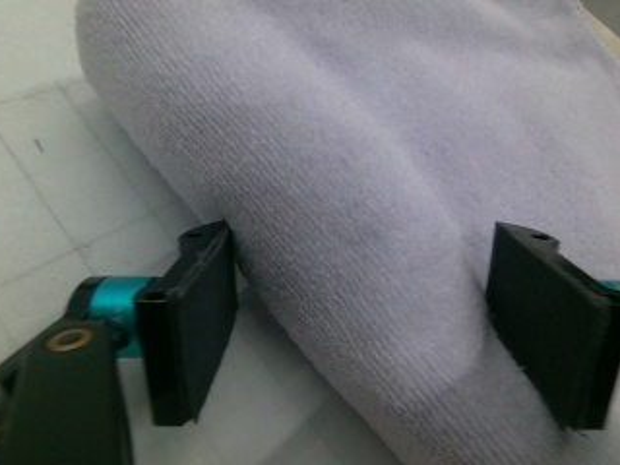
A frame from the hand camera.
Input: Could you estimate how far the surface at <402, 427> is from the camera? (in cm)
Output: 7.7 cm
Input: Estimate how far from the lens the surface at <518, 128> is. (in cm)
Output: 15.5 cm
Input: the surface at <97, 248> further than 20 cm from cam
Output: no
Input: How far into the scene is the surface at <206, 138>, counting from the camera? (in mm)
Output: 81 mm
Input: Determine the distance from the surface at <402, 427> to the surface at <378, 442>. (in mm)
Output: 28 mm
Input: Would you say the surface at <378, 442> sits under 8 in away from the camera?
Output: yes
